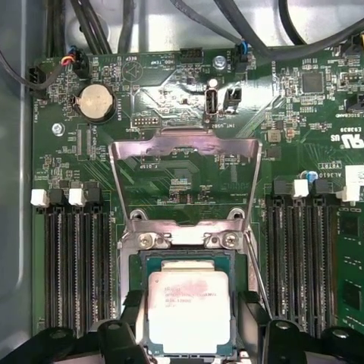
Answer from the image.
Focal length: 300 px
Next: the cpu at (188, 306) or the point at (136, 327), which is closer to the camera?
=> point at (136, 327)
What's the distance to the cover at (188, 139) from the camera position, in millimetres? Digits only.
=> 172
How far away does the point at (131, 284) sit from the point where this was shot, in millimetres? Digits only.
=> 166
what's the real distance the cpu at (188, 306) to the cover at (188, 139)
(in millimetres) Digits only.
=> 91
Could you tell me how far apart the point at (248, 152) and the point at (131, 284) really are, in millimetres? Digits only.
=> 98
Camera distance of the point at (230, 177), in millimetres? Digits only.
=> 169
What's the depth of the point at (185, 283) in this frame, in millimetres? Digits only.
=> 157
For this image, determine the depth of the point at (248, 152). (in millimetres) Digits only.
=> 170
